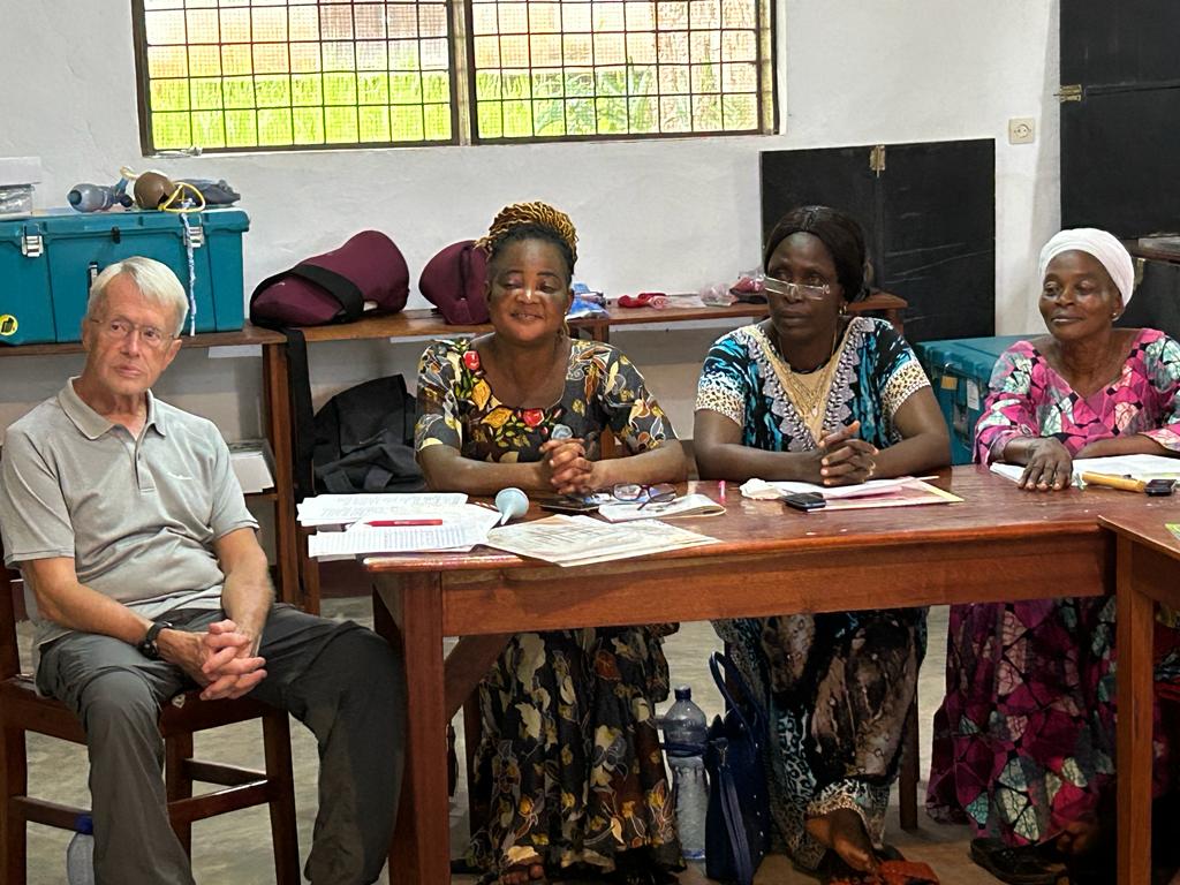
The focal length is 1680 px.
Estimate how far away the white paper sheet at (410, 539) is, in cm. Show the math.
Endpoints: (308, 544), (487, 534)
Physical span ≈ 31.4 cm
Apparent span = √((487 - 308)² + (544 - 534)²) = 179 px
Depth = focal length · physical span / apparent span = 1680 · 31.4 / 179 = 294.7 cm
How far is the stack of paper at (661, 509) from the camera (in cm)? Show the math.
Endpoints: (597, 513), (716, 502)
Physical span ≈ 22.9 cm
Apparent span = √((716 - 597)² + (513 - 502)²) = 120 px
Depth = focal length · physical span / apparent span = 1680 · 22.9 / 120 = 320.6 cm
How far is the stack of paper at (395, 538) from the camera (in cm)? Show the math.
Endpoints: (309, 536), (494, 527)
Physical span ≈ 34.2 cm
Apparent span = √((494 - 309)² + (536 - 527)²) = 185 px
Depth = focal length · physical span / apparent span = 1680 · 34.2 / 185 = 310.6 cm
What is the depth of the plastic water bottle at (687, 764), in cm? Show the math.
Endpoints: (678, 687), (703, 863)
Physical span ≈ 38.7 cm
Apparent span = √((703 - 678)² + (863 - 687)²) = 178 px
Depth = focal length · physical span / apparent span = 1680 · 38.7 / 178 = 365.3 cm
